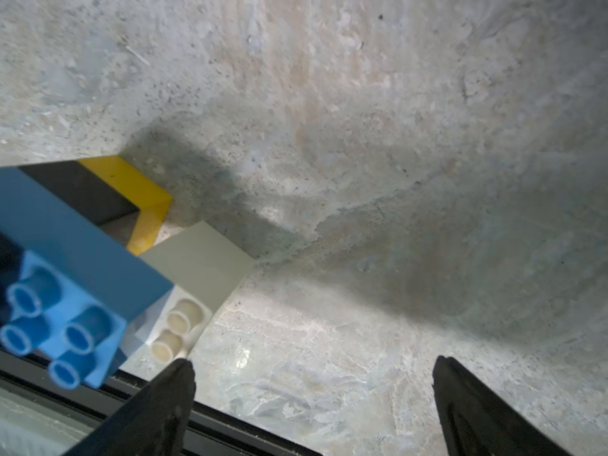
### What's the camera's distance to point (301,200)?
roughly 11.0 cm

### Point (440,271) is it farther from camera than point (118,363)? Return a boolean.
true

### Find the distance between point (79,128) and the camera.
roughly 11.6 cm

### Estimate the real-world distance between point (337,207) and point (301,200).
roughly 1.5 cm

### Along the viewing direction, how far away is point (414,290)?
roughly 11.6 cm

